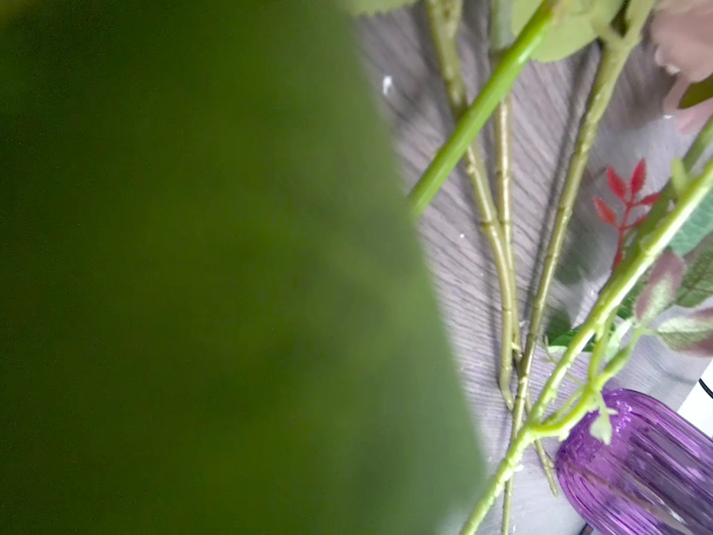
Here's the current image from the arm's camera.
Of the surface at (x=698, y=152) and the surface at (x=665, y=423), the camera is closer to the surface at (x=698, y=152).
The distance of the surface at (x=482, y=145) from the surface at (x=665, y=423) is about 27cm.
Of the surface at (x=596, y=499) and the surface at (x=619, y=35), the more distant from the viewpoint is the surface at (x=596, y=499).
